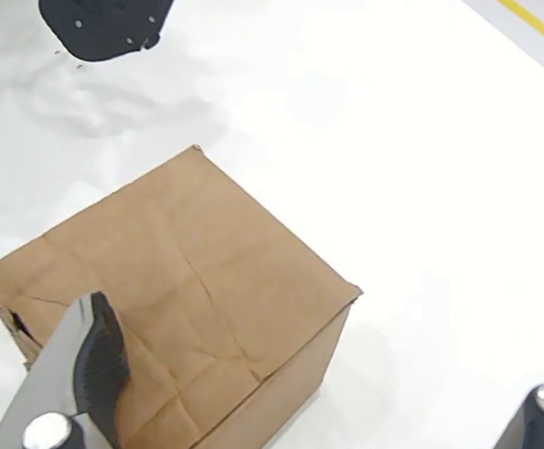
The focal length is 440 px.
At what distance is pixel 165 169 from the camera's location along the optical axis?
0.486 ft

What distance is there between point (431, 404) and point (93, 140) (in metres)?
0.239

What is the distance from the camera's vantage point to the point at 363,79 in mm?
327

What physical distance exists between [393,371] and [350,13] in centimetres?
30.6

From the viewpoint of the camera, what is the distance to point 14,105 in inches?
11.63

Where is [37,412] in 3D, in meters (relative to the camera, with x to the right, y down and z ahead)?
(-0.046, 0.036, 0.086)

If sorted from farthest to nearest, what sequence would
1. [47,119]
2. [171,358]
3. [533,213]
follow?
1. [47,119]
2. [533,213]
3. [171,358]

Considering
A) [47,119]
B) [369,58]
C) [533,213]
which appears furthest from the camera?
[369,58]

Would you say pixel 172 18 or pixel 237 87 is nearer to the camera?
pixel 237 87

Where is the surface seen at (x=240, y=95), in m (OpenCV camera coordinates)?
(-0.023, -0.085, 0.310)

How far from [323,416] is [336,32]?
296 millimetres

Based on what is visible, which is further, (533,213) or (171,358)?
(533,213)

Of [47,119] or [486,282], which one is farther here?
[47,119]

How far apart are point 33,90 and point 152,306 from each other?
242 mm

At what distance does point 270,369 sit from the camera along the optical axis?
0.115 metres

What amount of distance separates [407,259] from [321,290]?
4.89 inches

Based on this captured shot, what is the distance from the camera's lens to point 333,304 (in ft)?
0.406

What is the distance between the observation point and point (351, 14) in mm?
378

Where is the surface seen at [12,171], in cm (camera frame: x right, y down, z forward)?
(-14.5, -2.9, 26.3)

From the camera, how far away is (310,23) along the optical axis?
366 mm

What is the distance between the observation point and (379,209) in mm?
255

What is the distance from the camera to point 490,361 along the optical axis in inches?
7.88

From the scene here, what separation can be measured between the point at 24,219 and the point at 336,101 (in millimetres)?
201
